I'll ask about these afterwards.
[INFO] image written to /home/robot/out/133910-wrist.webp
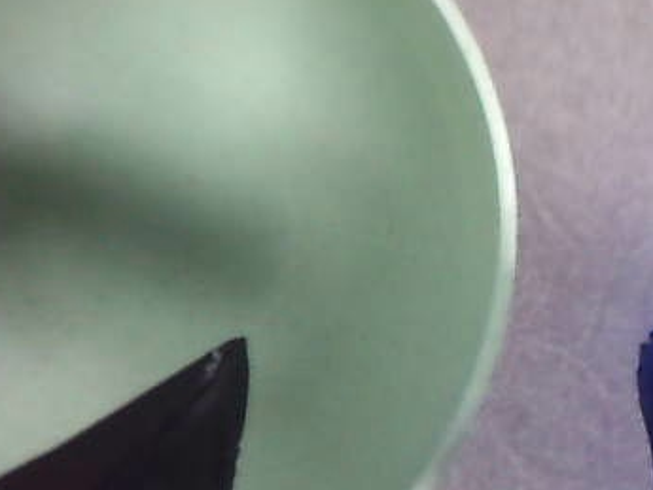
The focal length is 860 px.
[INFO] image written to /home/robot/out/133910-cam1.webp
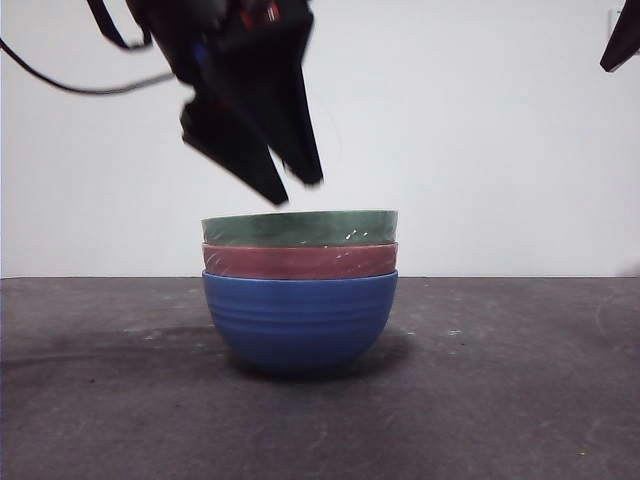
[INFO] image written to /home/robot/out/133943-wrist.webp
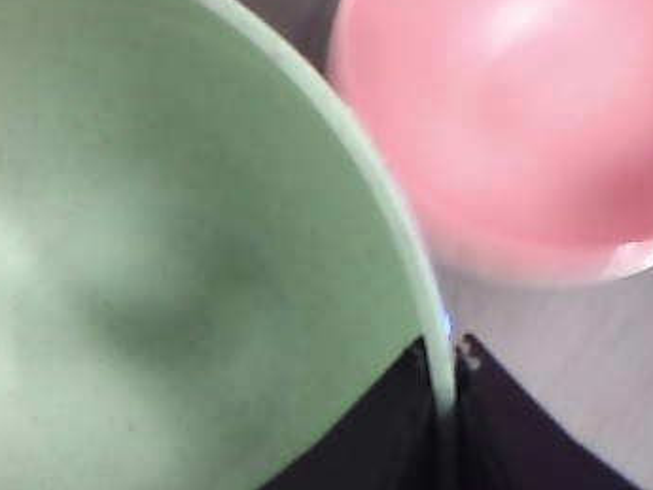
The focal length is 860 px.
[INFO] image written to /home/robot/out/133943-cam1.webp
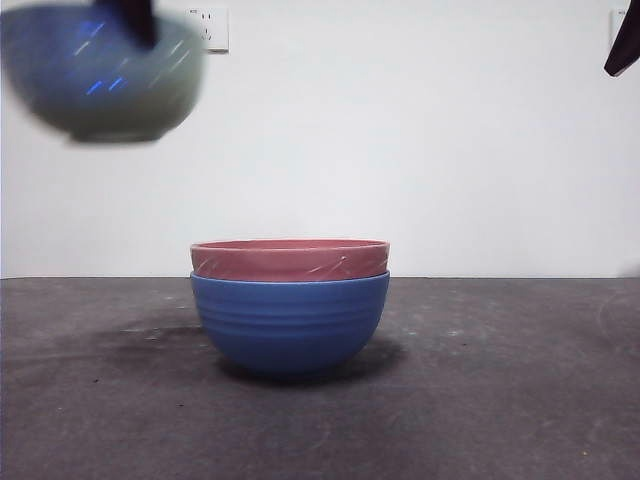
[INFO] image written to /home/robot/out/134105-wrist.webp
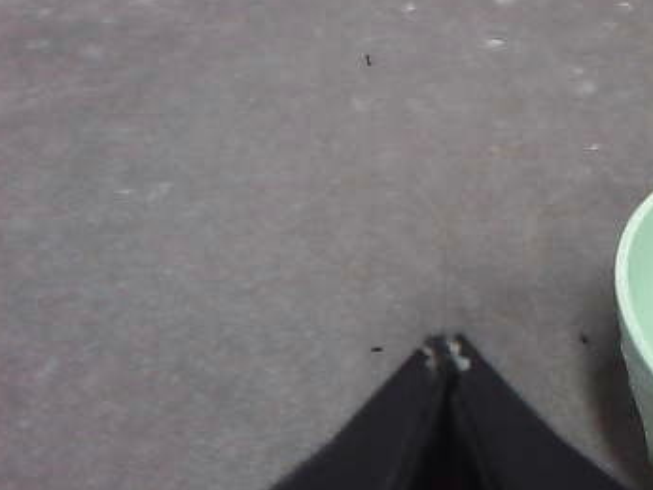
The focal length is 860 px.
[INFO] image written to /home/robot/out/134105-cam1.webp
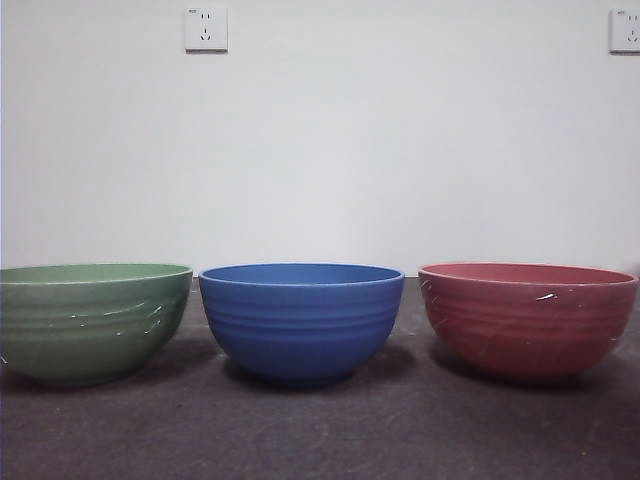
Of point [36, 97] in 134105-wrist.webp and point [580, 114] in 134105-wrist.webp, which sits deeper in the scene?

Point [36, 97] in 134105-wrist.webp

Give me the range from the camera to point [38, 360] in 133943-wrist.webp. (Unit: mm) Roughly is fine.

189 millimetres

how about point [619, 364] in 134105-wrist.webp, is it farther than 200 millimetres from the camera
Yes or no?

Yes

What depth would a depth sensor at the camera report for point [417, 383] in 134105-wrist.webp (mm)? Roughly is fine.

112 millimetres

